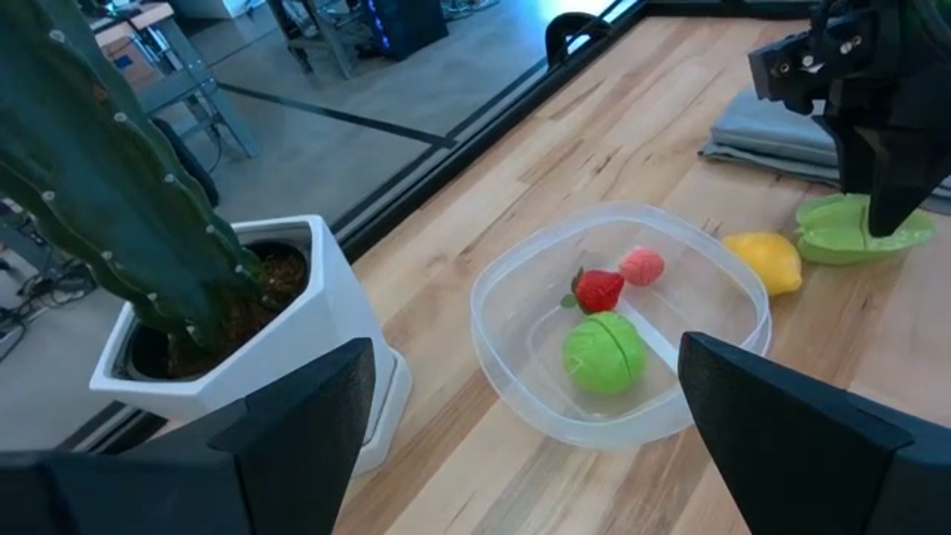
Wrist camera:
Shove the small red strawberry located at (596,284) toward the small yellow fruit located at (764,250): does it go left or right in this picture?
right
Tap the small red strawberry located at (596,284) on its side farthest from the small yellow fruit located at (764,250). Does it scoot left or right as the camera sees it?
right
